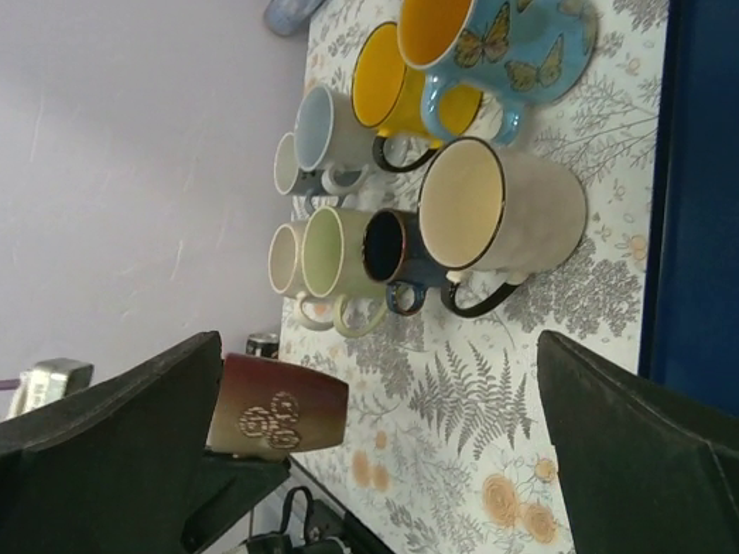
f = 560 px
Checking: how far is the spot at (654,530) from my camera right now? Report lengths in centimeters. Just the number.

8.3

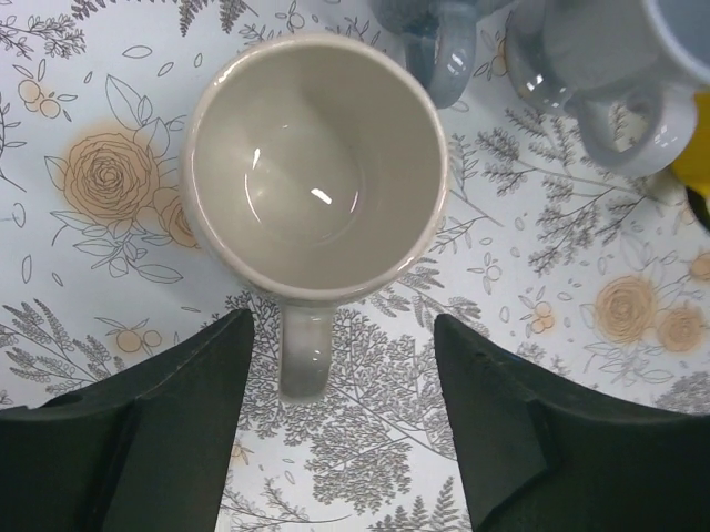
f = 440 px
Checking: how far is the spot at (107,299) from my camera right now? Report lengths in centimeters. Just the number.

20.5

